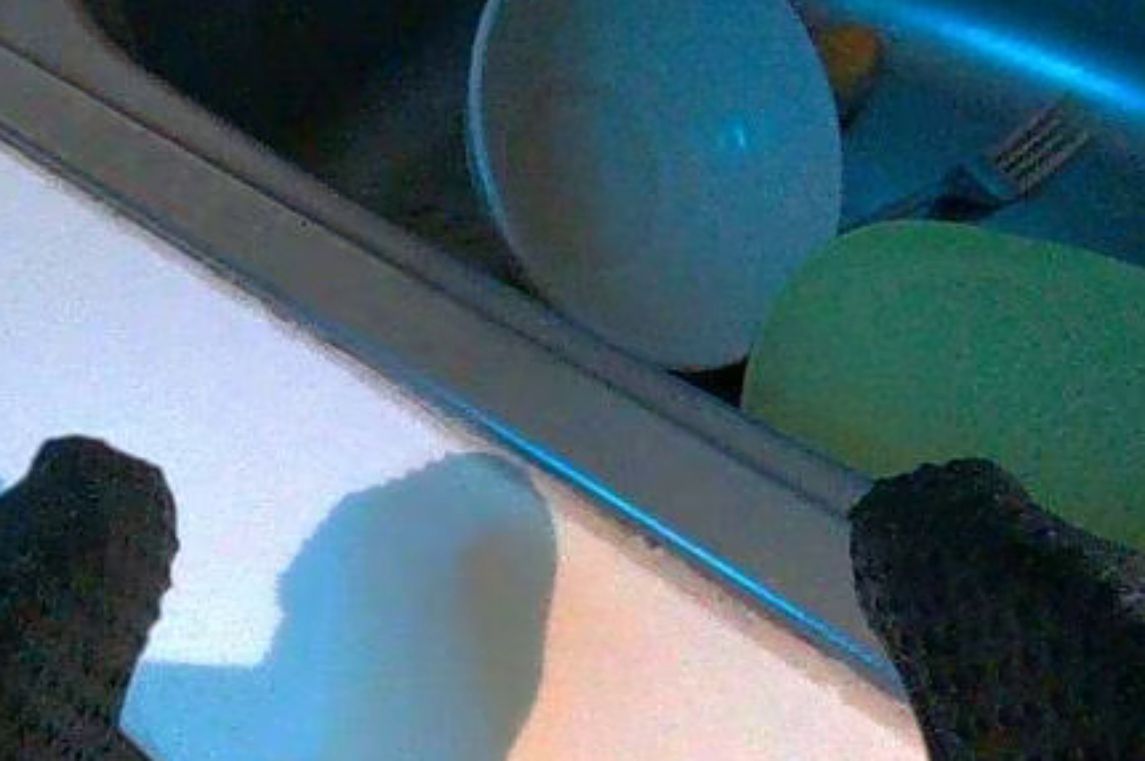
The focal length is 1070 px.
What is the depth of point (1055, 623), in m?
0.07
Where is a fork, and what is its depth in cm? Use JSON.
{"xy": [997, 179], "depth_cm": 40.8}
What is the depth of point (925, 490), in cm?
9.1
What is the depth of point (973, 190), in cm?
41.0
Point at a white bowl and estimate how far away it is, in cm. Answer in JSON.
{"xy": [653, 139], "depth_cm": 37.4}
